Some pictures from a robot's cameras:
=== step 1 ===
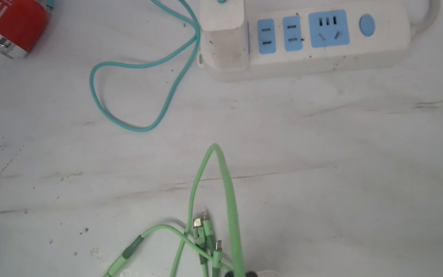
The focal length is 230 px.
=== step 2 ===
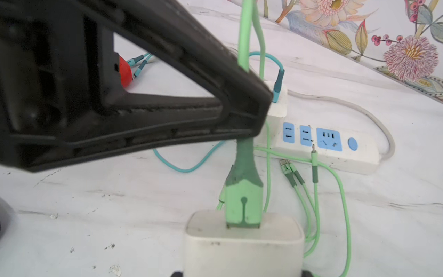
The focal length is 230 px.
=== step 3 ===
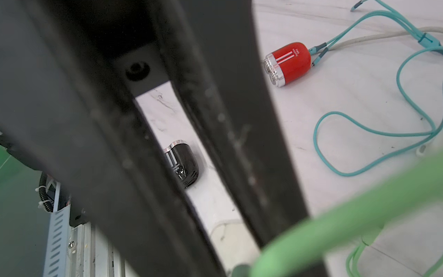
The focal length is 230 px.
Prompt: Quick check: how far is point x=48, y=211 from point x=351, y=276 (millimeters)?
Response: 492

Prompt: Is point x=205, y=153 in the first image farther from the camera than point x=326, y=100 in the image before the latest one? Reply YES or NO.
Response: NO

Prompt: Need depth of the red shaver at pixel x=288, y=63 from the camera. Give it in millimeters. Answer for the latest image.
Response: 364

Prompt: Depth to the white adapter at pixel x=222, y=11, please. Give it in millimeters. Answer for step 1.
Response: 173

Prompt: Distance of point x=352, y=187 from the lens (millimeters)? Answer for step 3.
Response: 256

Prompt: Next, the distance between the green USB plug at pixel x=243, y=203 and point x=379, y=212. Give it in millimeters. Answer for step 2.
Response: 292

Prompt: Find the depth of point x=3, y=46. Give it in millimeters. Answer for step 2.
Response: 58

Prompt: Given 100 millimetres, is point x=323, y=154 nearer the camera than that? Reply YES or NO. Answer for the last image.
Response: NO

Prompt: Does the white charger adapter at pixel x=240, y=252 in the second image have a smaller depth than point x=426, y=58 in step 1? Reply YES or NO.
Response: YES

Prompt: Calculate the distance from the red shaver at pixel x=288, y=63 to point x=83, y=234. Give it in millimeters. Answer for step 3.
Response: 406

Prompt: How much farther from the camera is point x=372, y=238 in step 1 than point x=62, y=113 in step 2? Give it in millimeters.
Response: 121

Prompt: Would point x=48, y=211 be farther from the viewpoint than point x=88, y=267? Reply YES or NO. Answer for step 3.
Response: YES

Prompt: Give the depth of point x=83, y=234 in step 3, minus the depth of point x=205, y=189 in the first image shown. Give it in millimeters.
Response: 144

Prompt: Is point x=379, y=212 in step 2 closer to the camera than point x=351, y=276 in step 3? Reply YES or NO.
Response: NO

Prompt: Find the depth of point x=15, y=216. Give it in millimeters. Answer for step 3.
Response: 468

